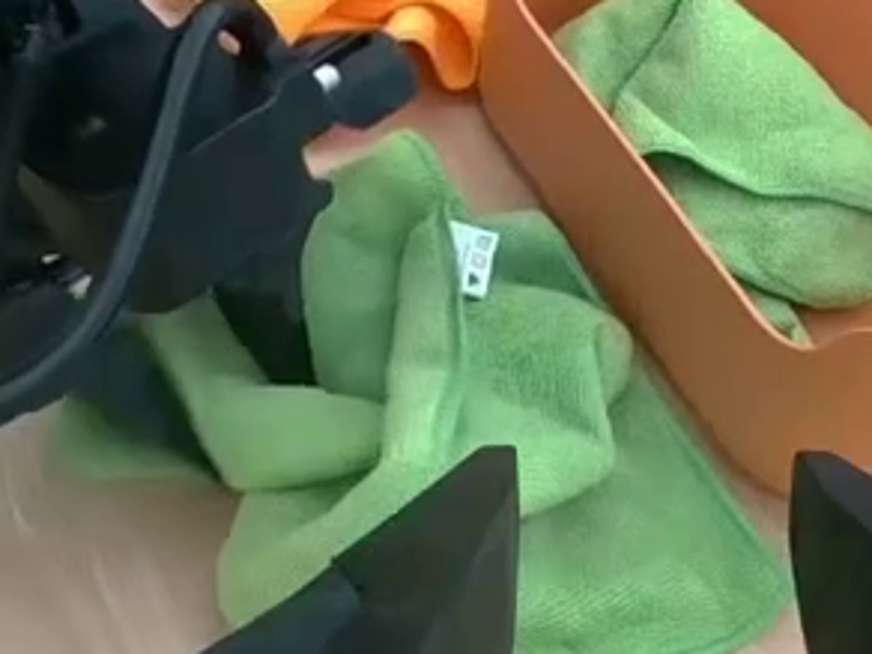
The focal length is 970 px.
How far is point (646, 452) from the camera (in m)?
0.34
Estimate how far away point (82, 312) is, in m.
0.17
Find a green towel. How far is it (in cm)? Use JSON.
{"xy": [455, 371], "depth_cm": 25.7}
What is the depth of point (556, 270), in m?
0.35
